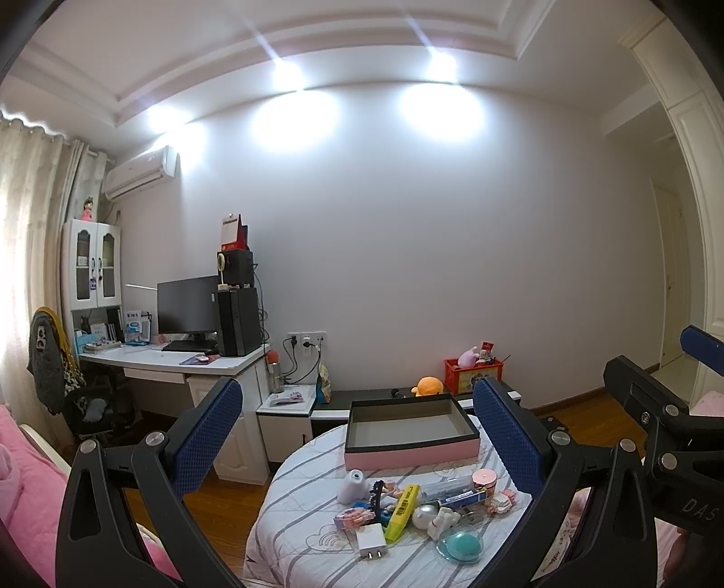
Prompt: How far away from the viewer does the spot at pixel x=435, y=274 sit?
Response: Depth: 1.64 meters.

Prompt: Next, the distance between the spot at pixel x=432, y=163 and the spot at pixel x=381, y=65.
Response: It comes to 0.81 meters.

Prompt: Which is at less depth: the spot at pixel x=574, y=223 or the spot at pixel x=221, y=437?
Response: The spot at pixel x=221, y=437, by the look of it.

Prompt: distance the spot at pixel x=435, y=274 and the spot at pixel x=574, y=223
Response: It's about 1.25 meters.

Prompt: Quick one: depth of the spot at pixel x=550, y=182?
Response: It's 1.57 meters away.

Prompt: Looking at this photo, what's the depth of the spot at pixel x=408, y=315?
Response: Roughly 1.65 meters.

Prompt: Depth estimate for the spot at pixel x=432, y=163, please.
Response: That's 1.61 meters.

